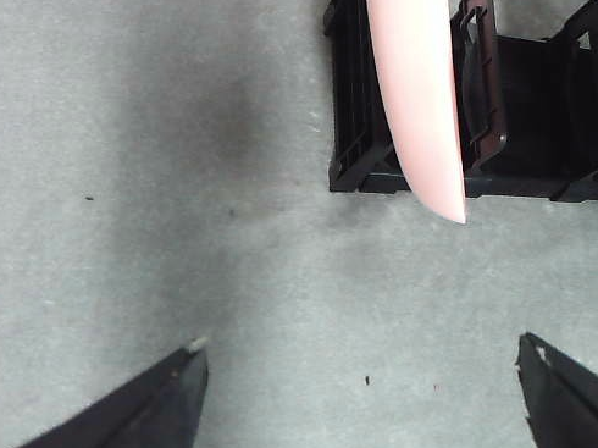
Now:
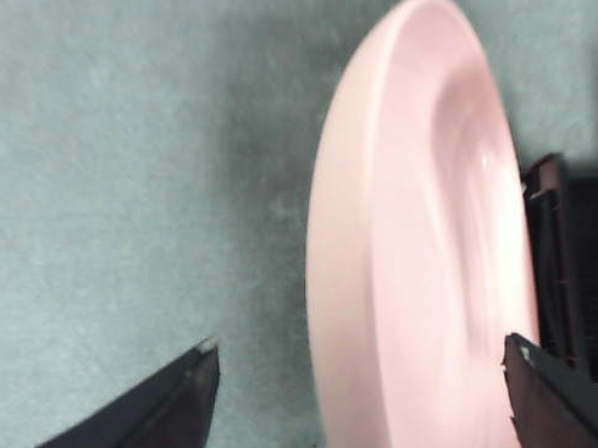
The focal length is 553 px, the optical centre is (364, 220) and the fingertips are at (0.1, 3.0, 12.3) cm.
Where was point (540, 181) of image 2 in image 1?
[469, 9]
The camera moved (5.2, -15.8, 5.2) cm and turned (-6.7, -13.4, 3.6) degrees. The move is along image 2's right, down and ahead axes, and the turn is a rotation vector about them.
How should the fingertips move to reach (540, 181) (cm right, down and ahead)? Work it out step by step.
Match in image 1: (469, 9)
Lens distortion: small
Corrected for the turn = (469, 9) rotated by (6.7, 13.4, -3.6) degrees = (605, -101)
Parallax in y = -101 - 181 = -282 px
Pixels from centre = -101 - 220 = -321 px
Depth = (focal length * move down - pixels from centre * move ahead) / parallax = (553 * (-15.8) - (-321) * 5.2) / (-282) = (-8737.4 - (-1669.2)) / (-282) = -7068.2 / (-282) = 25.1 cm
Right of the camera = (x - centre x) * depth / focal length = (540 - 364) * 25.1 / 553 = 8.0 cm
Down from the camera = (y - centre y) * depth / focal length = (181 - 220) * 25.1 / 553 = -1.8 cm
From the fingertips = (right, down, depth) - fingertips = (8.0, -1.8, 25.1) - (0.1, 3.0, 12.3) = (7.9, -4.8, 12.8) cm
Between the fingers? no
